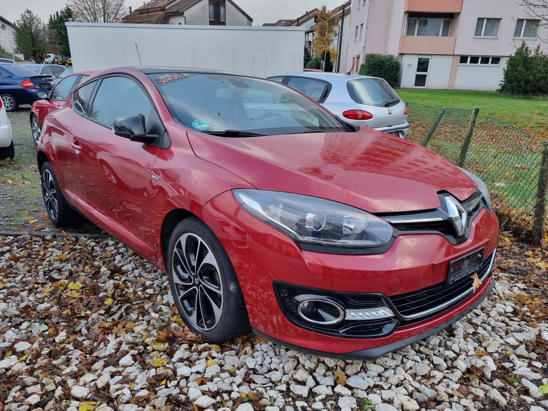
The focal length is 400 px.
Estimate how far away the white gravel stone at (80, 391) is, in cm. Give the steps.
Edge pixels: (70, 392), (89, 392)
True size ≈ 10.2 cm
Size in the image = 89 - 70 = 19 px
Distance from the camera = focal length × true size / size in the image = 400 × 10.2 / 19 = 214.7 cm
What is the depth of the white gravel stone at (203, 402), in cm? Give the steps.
Edge pixels: (193, 403), (215, 400)
True size ≈ 11.5 cm
Size in the image = √((215 - 193)² + (403 - 400)²) = 22 px
Distance from the camera = focal length × true size / size in the image = 400 × 11.5 / 22 = 209.1 cm
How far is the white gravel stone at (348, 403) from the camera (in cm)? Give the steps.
Edge pixels: (337, 403), (356, 403)
True size ≈ 9.9 cm
Size in the image = 356 - 337 = 19 px
Distance from the camera = focal length × true size / size in the image = 400 × 9.9 / 19 = 208.4 cm
